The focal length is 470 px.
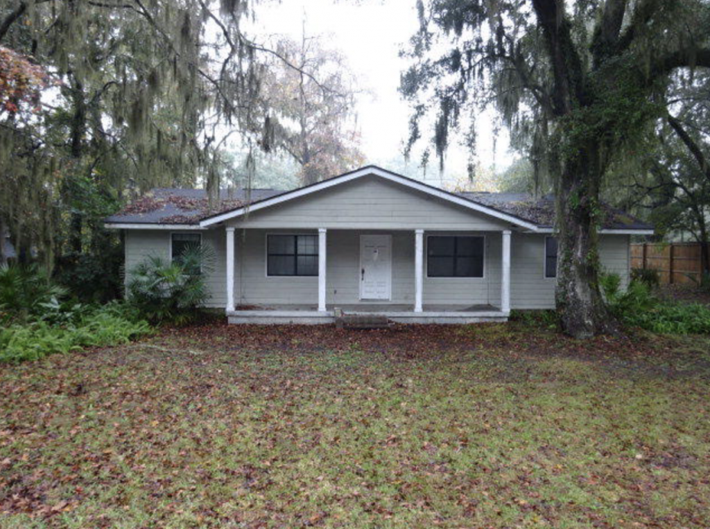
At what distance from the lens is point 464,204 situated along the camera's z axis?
38.9 feet

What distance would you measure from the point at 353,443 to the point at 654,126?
8.19 m

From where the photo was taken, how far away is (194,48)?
8.55 metres

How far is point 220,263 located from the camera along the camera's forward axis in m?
13.2

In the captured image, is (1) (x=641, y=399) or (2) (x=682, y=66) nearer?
(1) (x=641, y=399)

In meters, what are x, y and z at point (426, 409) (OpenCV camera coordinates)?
(0.90, 1.83, 5.89)

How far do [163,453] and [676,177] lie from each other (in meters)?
20.9

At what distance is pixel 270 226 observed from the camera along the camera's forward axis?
12.0 metres

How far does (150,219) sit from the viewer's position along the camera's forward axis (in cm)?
1237

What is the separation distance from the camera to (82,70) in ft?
33.8

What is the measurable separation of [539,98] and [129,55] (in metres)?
11.0

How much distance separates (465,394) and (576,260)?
17.3 ft

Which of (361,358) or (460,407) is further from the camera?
(361,358)

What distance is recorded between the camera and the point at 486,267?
1345cm

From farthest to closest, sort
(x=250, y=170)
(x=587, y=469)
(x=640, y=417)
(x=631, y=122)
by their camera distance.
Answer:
1. (x=250, y=170)
2. (x=631, y=122)
3. (x=640, y=417)
4. (x=587, y=469)

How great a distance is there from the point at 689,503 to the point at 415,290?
30.2 feet

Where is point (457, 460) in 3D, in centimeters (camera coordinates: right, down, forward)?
(98, 188, 448)

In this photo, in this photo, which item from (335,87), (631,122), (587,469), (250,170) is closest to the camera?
(587,469)

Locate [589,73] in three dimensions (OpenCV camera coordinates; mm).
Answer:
(4774, -3904, 9547)

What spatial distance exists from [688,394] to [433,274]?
7401mm

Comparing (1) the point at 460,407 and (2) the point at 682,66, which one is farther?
(2) the point at 682,66

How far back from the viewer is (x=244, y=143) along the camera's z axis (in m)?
10.0

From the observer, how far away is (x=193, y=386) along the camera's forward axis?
264 inches
